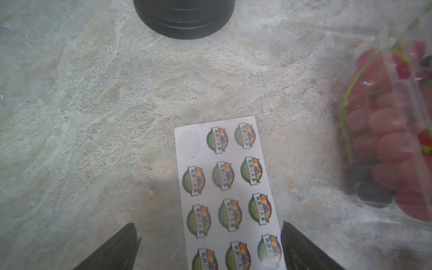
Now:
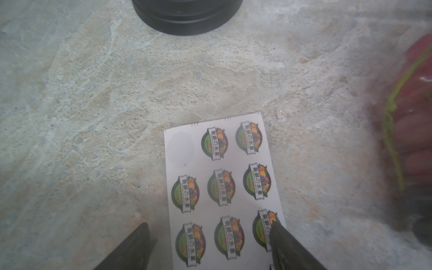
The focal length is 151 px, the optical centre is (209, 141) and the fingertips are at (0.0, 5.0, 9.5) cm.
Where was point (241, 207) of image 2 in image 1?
[239, 191]
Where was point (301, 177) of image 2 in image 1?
[281, 158]
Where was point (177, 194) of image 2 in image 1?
[187, 181]
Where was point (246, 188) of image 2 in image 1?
[242, 176]
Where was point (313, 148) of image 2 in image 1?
[290, 135]
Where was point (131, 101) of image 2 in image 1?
[139, 96]
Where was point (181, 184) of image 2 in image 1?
[190, 173]
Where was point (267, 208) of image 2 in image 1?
[260, 192]
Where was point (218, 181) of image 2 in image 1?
[221, 171]
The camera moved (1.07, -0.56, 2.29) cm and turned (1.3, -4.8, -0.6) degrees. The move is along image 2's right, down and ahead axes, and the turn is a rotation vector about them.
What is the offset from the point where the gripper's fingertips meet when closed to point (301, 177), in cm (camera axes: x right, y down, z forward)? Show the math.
In image 1: (281, 158)
Lens distortion: small, but non-square pixels can throw off triangulation
Estimated depth ≈ 10.2 cm
Right of the camera = (x - centre x) * depth / focal length = (301 - 209) * 10.2 / 151 = 6.2 cm
Down from the camera = (y - centre y) * depth / focal length = (177 - 141) * 10.2 / 151 = 2.4 cm
Offset = (right, down, depth) - fingertips = (6.2, 2.4, 10.2) - (0.0, 5.0, 9.5) = (6.2, -2.6, 0.7) cm
Between the fingers? no
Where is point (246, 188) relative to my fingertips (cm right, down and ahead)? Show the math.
In image 1: (242, 176)
Lens distortion: small
Without the rotation = (242, 176) rotated by (-1.3, 4.8, 0.6) degrees = (255, 181)
Shift in x = 255 - 246 = 9 px, too small to triangulate
Estimated depth ≈ 9.9 cm
Right of the camera ≈ 2.4 cm
Down from the camera ≈ 2.9 cm
Offset = (right, down, depth) - fingertips = (2.4, 2.9, 9.9) - (0.0, 5.0, 9.5) = (2.4, -2.1, 0.4) cm
Between the fingers? maybe
